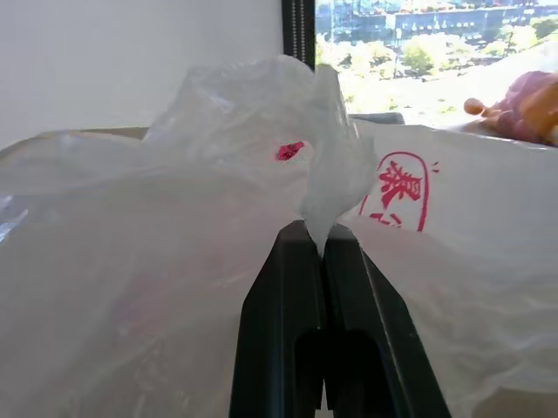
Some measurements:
[request] Where along the depth axis is pixel x=279, y=246, counting from the camera in cm?
[reply] The camera is 7.6 centimetres from pixel x=279, y=246.
[request] Quick one: depth of pixel x=288, y=47 in cm?
[reply] Maybe 66.5 centimetres.
[request] Now find how far pixel x=380, y=284 is from pixel x=384, y=304. (Unit: cm)
[reply] It's about 0.5 centimetres.
